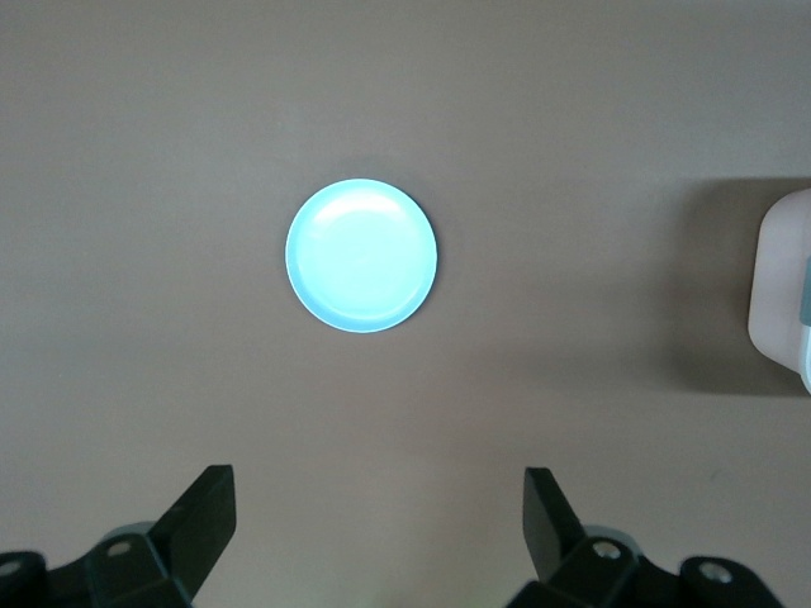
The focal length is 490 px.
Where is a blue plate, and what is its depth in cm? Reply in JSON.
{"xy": [361, 243], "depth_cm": 60.6}
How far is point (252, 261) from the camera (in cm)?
62.8
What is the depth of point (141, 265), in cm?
64.3
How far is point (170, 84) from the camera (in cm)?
60.0
